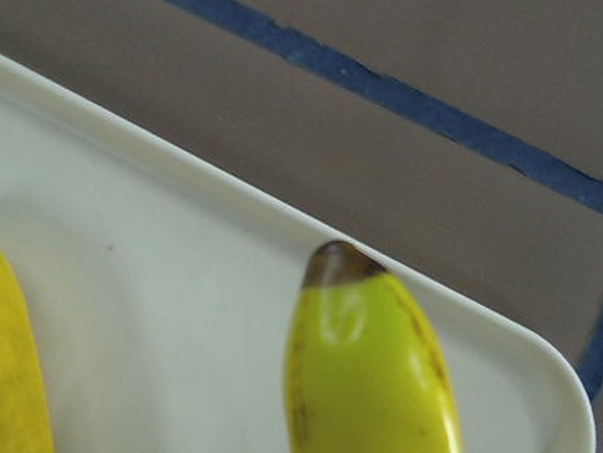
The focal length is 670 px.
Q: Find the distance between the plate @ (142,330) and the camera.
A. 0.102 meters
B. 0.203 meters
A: B
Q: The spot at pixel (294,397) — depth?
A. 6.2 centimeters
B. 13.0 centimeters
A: B
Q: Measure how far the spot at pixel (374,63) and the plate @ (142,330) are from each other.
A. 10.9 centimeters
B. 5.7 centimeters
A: A
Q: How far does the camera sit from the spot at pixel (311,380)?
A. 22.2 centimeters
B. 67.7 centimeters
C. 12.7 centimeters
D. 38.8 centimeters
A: C
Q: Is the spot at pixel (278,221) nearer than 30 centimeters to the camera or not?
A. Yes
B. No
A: A
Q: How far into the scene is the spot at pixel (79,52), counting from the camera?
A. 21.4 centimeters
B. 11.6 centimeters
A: A
